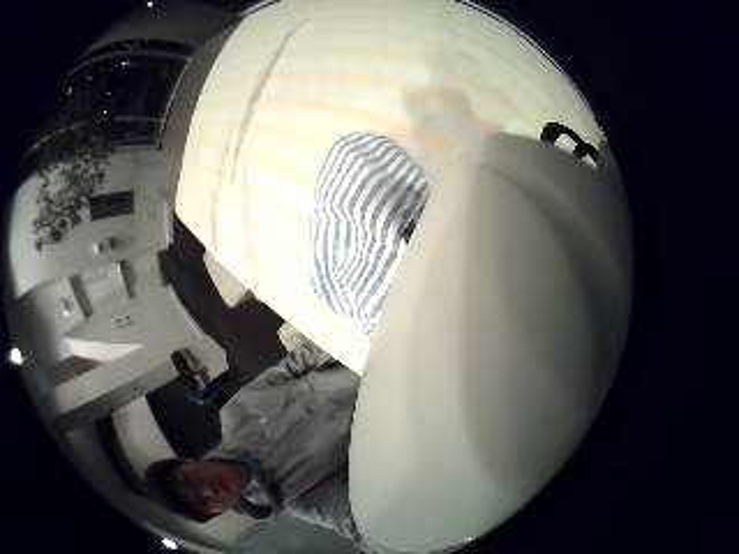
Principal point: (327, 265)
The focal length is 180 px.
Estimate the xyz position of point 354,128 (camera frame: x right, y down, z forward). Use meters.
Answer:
(0.036, -0.184, 0.201)

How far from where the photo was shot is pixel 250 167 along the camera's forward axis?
323 millimetres

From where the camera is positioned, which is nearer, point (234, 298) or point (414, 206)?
point (414, 206)

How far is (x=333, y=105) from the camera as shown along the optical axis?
20.3 cm

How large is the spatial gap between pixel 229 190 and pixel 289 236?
0.217 meters

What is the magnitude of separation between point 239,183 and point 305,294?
28.7 centimetres

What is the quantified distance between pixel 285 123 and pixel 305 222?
0.601 ft

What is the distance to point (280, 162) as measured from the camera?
28.1cm

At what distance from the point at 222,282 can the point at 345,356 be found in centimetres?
109.8

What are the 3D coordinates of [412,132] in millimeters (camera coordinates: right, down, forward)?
(100, -157, 168)

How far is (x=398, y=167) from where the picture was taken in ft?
0.571

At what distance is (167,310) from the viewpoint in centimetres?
245.5

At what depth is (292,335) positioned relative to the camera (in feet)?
2.863

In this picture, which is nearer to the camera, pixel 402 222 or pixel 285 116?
pixel 402 222

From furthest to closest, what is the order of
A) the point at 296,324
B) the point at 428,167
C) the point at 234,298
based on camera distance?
the point at 234,298
the point at 296,324
the point at 428,167

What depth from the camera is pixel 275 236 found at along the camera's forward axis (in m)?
0.336

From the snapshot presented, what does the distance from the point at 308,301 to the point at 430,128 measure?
1.096 feet

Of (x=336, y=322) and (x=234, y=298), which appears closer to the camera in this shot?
(x=336, y=322)

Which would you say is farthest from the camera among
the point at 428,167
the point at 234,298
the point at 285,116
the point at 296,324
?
the point at 234,298

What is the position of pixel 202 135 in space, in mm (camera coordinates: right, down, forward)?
(-392, -406, 399)

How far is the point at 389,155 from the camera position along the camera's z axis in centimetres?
17.3

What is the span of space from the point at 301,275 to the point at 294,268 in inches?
0.77

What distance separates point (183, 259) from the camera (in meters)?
2.280
